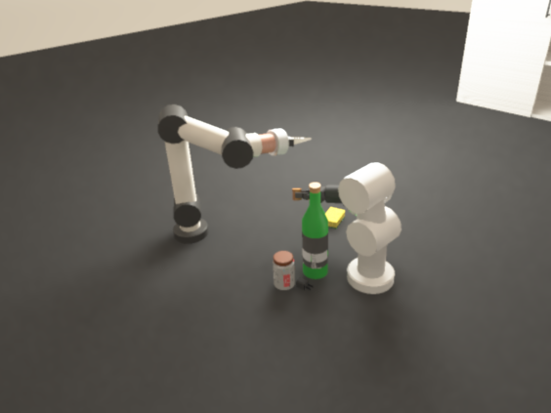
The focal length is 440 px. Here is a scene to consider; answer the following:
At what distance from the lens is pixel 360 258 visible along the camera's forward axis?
1.27 metres

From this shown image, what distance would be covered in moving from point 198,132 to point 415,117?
4.950 feet

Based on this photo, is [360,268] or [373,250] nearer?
[373,250]

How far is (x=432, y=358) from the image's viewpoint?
1.08 meters

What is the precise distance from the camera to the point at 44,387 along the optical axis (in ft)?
3.46

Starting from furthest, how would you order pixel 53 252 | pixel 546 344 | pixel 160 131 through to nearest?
1. pixel 53 252
2. pixel 160 131
3. pixel 546 344

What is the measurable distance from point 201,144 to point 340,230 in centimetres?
56.8

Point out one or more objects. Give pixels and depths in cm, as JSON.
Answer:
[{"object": "sponge", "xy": [335, 217], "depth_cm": 156.4}, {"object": "bottle", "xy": [315, 236], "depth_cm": 125.7}, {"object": "jar", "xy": [283, 270], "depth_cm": 125.7}]

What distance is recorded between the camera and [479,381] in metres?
1.02

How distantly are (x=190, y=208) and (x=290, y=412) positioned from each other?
28.59 inches

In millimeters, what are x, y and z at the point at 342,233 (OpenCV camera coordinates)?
(229, 94, 1528)

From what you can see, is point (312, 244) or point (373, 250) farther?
point (312, 244)

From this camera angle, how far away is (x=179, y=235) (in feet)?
4.95

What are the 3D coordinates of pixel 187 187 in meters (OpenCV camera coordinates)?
(-0.288, -0.060, 1.437)

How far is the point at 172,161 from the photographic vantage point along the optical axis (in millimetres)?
1384

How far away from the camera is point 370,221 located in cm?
118.5

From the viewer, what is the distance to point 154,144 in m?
2.27

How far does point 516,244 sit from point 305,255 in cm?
69.2
